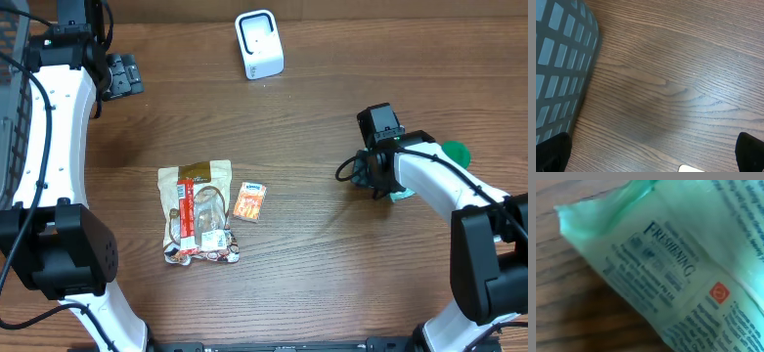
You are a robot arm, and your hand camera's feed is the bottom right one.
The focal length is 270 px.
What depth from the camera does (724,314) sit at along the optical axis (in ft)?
0.272

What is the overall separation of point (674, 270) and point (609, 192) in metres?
0.039

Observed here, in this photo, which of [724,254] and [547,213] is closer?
[724,254]

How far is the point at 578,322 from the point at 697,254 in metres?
0.054

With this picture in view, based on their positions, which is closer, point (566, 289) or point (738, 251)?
point (738, 251)

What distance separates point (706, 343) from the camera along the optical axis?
0.086 m

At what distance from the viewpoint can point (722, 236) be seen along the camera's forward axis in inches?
3.06

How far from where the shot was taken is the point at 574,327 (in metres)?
0.104

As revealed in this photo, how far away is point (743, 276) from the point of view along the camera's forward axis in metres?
0.080

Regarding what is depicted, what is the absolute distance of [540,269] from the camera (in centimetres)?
10.1

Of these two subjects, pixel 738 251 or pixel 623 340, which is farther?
pixel 623 340

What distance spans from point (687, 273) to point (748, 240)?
2.0 cm

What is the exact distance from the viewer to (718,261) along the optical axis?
0.079 m

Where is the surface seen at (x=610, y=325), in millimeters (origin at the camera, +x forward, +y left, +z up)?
(104, 15, -23)

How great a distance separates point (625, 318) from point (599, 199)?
45 mm

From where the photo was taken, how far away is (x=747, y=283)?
0.265ft

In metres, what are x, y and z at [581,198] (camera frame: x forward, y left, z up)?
(0.099, 0.024, 0.024)

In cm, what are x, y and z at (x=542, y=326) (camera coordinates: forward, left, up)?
(10.3, 4.2, -2.3)

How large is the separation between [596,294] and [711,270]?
46mm

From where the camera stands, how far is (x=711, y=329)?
0.277 feet
